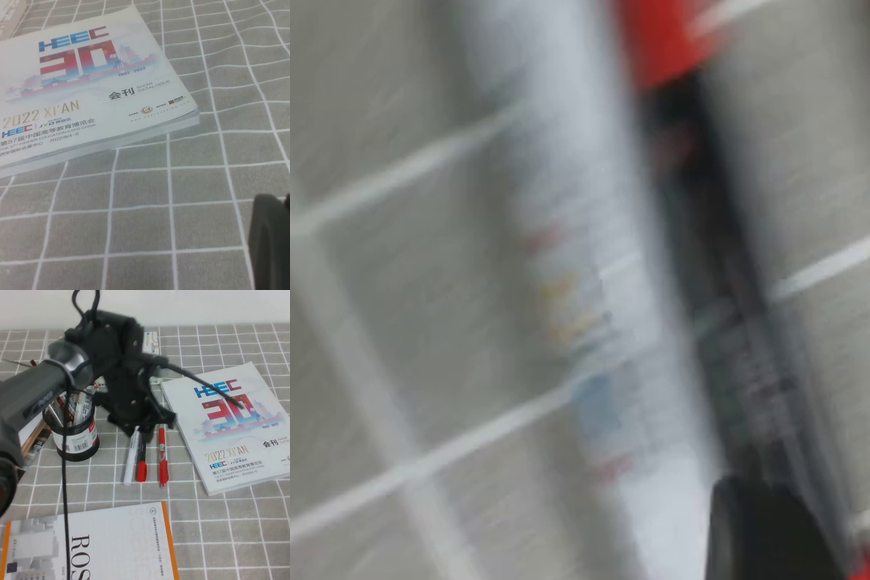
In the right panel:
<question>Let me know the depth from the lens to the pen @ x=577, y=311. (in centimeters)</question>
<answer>15.3 centimeters from the camera.</answer>
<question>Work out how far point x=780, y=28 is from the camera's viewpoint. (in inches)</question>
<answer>Somewhere near 6.2 inches.</answer>
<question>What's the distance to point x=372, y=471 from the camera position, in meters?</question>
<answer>0.165 meters, roughly.</answer>
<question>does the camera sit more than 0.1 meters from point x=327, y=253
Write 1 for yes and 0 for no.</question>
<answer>1</answer>
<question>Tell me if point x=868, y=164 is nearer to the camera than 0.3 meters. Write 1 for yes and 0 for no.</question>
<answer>1</answer>
